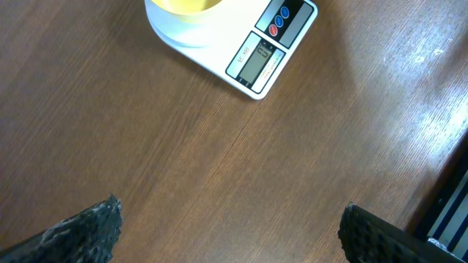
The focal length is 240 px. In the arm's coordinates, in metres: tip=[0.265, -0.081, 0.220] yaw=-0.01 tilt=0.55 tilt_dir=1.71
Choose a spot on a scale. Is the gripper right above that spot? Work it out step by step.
Scale: at (243, 47)
Where the gripper would land: (249, 170)
Offset right in the image ≈ -0.008 m
Offset up in the image ≈ 0.165 m
Image right, in the arm's axes = (cos(yaw), sin(yaw)) = (cos(-0.01), sin(-0.01)) = (1.000, -0.010)
Image up, in the arm's axes = (-sin(yaw), cos(yaw)) = (0.010, 1.000)
Move = offset right × image right + offset up × image up = -0.008 × (1.000, -0.010) + 0.165 × (0.010, 1.000) = (-0.006, 0.165) m
New position = tip + move = (0.265, -0.081) + (-0.006, 0.165) = (0.259, 0.084) m
Distance to move = √((-0.006)² + 0.165²) = 0.165 m
Lined up (within 0.02 m)? 0.165 ≥ 0.02, so no
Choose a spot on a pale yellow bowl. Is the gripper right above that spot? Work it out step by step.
Pale yellow bowl: at (191, 12)
Where the gripper would land: (249, 170)
Offset right in the image ≈ -0.062 m
Offset up in the image ≈ 0.179 m
Image right, in the arm's axes = (cos(yaw), sin(yaw)) = (cos(-0.01), sin(-0.01)) = (1.000, -0.010)
Image up, in the arm's axes = (-sin(yaw), cos(yaw)) = (0.010, 1.000)
Move = offset right × image right + offset up × image up = -0.062 × (1.000, -0.010) + 0.179 × (0.010, 1.000) = (-0.060, 0.180) m
New position = tip + move = (0.265, -0.081) + (-0.060, 0.180) = (0.205, 0.099) m
Distance to move = √((-0.060)² + 0.180²) = 0.190 m
Lined up (within 0.02 m)? 0.190 ≥ 0.02, so no
